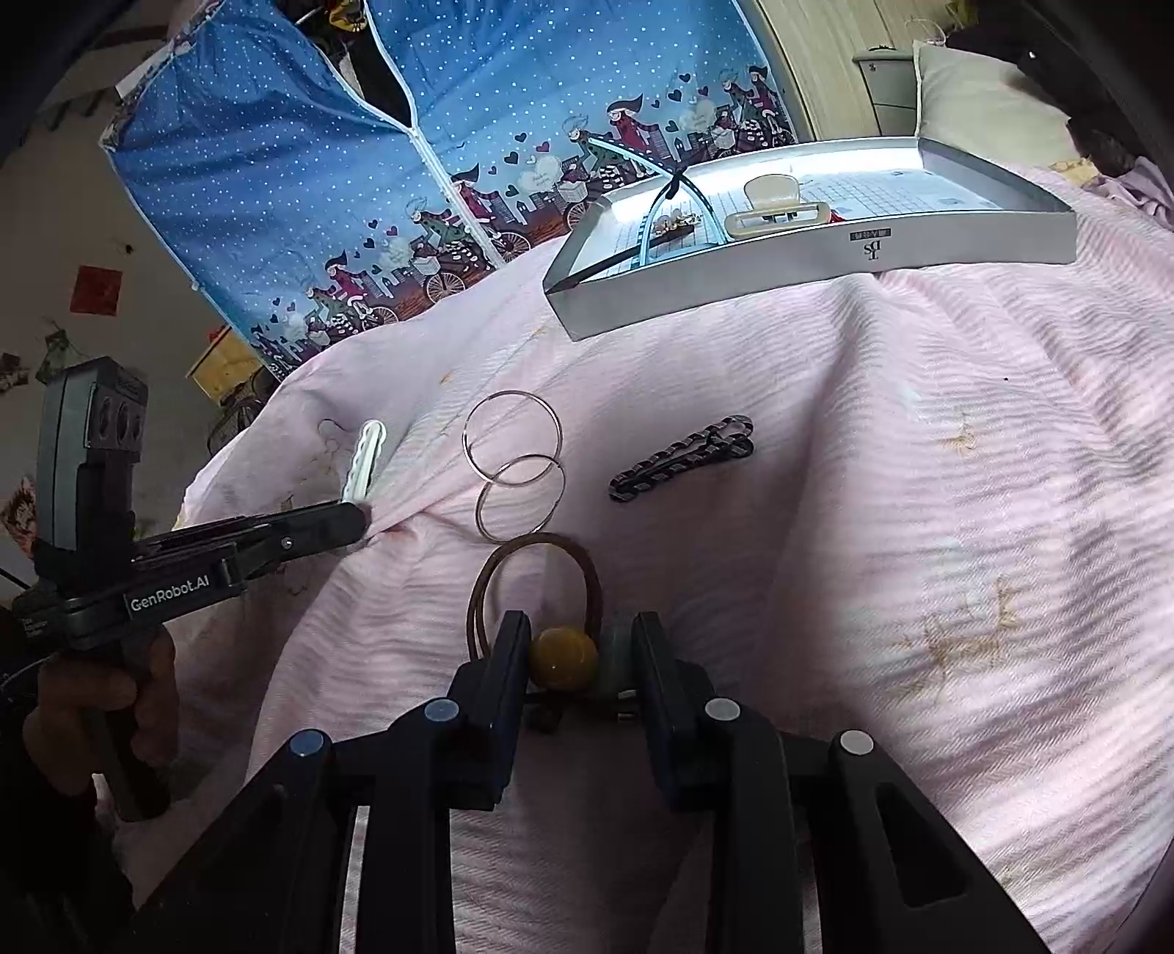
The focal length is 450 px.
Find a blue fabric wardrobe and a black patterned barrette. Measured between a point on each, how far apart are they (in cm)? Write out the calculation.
Blue fabric wardrobe: pixel (294, 184), depth ≈ 68.0 cm
Black patterned barrette: pixel (683, 459), depth ≈ 15.6 cm
Gap in the image plane ≈ 102.1 cm
Depth gap = 68.0 - 15.6 = 52.4 cm
Distance = √(gap in the image plane² + depth gap²) = √(102.1² + 52.4²) = 114.8 cm
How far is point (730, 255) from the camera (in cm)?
19.0
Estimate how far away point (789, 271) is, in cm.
18.9
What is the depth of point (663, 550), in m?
0.137
